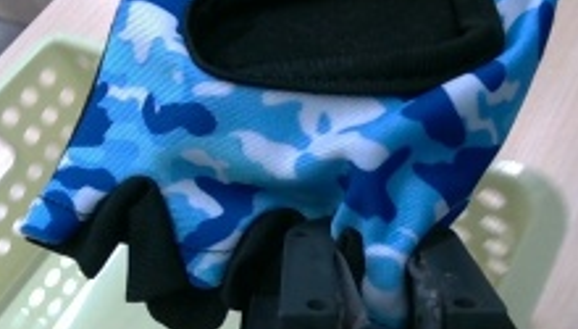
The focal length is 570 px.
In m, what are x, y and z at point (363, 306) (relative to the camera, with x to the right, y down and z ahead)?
(0.011, 0.022, 0.085)

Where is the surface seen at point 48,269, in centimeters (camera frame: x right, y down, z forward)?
(-14.1, 6.3, 33.9)

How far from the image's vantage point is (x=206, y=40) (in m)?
0.099

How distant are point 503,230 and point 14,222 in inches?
10.74

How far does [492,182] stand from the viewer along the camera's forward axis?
7.35 inches

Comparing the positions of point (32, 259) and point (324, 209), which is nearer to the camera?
point (324, 209)

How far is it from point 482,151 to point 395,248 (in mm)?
20

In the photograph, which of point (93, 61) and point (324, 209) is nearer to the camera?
point (324, 209)

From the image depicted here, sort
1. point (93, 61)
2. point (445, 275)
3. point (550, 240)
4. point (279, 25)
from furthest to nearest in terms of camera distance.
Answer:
point (93, 61) > point (550, 240) > point (279, 25) > point (445, 275)

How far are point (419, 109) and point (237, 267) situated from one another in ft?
0.127

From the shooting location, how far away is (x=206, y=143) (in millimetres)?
94

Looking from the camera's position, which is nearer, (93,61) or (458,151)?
(458,151)

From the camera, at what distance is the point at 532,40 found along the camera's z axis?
0.280ft

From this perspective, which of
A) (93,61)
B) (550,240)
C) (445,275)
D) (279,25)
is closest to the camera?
(445,275)

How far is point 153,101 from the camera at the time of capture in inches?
3.79

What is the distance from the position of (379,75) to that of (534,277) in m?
0.092

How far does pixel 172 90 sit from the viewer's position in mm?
95

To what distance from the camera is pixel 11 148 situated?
13.16 inches

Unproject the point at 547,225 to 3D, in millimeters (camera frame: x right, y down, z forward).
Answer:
(73, 17, 156)

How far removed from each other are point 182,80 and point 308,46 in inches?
0.84

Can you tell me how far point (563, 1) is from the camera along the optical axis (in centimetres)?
31.3

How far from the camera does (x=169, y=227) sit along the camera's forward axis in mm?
96

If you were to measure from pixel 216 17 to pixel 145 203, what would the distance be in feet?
0.110
